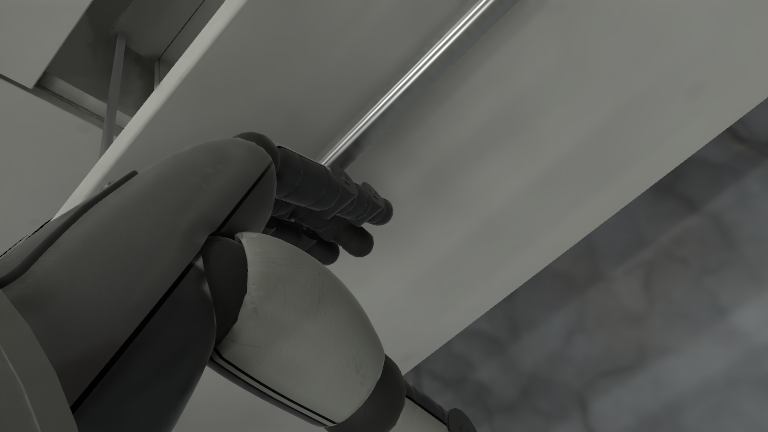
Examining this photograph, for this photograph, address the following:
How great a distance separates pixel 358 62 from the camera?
0.651 feet

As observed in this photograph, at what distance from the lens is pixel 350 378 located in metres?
0.084

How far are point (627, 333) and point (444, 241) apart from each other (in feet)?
0.858

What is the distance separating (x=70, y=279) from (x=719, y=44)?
1.059 ft

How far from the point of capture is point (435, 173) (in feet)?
0.843

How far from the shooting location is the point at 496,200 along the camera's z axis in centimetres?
29.0

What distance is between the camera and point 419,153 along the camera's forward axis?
9.58 inches

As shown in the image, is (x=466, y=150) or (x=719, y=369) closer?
(x=466, y=150)

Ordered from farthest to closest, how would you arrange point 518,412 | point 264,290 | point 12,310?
point 518,412, point 264,290, point 12,310

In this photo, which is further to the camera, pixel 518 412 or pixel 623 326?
pixel 518 412

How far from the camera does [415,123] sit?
23.0cm

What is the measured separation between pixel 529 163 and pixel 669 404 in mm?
282

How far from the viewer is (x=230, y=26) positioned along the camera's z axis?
0.565 feet

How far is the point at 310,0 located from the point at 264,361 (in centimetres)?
14.4

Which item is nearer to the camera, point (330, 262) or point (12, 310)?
point (12, 310)

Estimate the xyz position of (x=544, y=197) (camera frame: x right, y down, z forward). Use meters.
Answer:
(0.104, -0.012, 0.304)

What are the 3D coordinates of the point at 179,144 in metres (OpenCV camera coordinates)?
(-0.085, -0.030, 0.196)

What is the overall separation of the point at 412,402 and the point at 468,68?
0.542ft

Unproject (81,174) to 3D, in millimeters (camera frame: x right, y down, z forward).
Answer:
(-360, -49, 559)

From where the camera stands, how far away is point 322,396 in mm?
82

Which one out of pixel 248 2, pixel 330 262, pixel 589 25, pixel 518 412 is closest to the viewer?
pixel 248 2

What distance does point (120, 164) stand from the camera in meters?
0.194

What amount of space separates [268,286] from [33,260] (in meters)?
0.031
